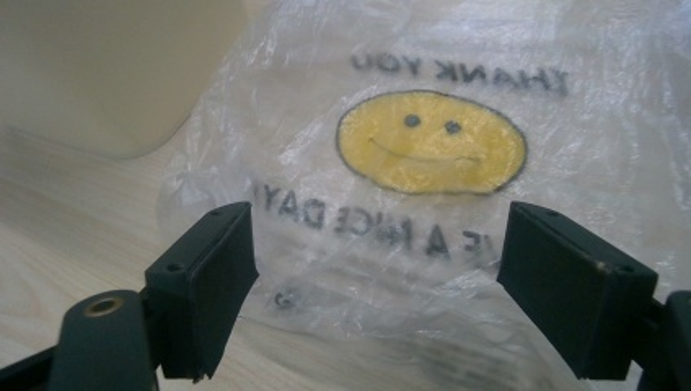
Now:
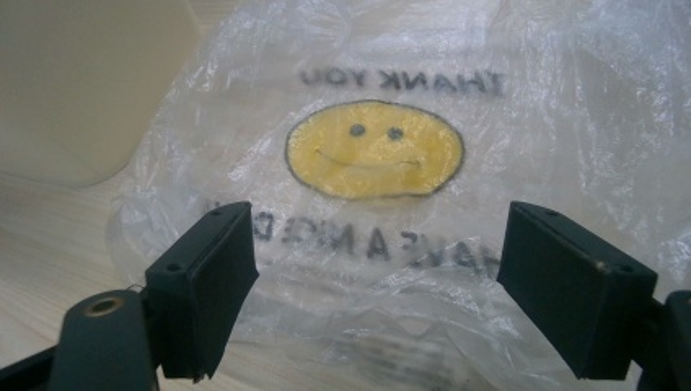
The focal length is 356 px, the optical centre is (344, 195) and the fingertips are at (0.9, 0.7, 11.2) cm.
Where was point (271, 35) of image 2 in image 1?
[332, 14]
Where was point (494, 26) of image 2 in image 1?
[567, 21]
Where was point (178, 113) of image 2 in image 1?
[234, 90]
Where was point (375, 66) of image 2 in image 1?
[433, 56]
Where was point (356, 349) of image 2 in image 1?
[413, 348]
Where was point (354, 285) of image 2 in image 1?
[418, 284]
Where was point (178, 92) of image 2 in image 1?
[233, 67]
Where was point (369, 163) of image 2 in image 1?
[425, 156]
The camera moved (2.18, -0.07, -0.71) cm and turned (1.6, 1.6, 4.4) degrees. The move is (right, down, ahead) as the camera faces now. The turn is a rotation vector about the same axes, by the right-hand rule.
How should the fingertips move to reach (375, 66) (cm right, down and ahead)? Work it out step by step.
In image 1: (433, 56)
Lens distortion: small
Corrected for the turn = (433, 56) rotated by (-1.6, -1.6, -4.4) degrees = (411, 62)
Disparity in x = 411 - 375 = 36 px
Pixels from centre = 411 - 344 = 67 px
Depth = (focal length * move right - pixels from centre * move ahead) / disparity = (356 * 2.18 - 67 * (-0.71)) / 36 = (776.08 - (-47.57)) / 36 = 823.65 / 36 = 22.9 cm
Right of the camera = (x - centre x) * depth / focal length = (375 - 344) * 22.9 / 356 = 2.0 cm
Down from the camera = (y - centre y) * depth / focal length = (66 - 195) * 22.9 / 356 = -8.3 cm
From the fingertips = (right, down, depth) - fingertips = (2.0, -8.3, 22.9) - (0.9, 0.7, 11.2) = (1.1, -9.0, 11.7) cm
Would the fingertips close on that exact spot? no
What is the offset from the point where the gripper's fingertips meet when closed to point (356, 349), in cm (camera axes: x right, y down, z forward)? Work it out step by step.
In image 1: (413, 348)
Lens distortion: small
Corrected for the turn = (413, 348) rotated by (-1.6, -1.6, -4.4) degrees = (415, 354)
Disparity in x = 415 - 356 = 59 px
Pixels from centre = 415 - 344 = 71 px
Depth = (focal length * move right - pixels from centre * move ahead) / disparity = (356 * 2.18 - 71 * (-0.71)) / 59 = (776.08 - (-50.41)) / 59 = 826.49 / 59 = 14.0 cm
Right of the camera = (x - centre x) * depth / focal length = (356 - 344) * 14.0 / 356 = 0.5 cm
Down from the camera = (y - centre y) * depth / focal length = (349 - 195) * 14.0 / 356 = 6.1 cm
From the fingertips = (right, down, depth) - fingertips = (0.5, 6.1, 14.0) - (0.9, 0.7, 11.2) = (-0.4, 5.4, 2.8) cm
Would the fingertips close on that exact spot? no
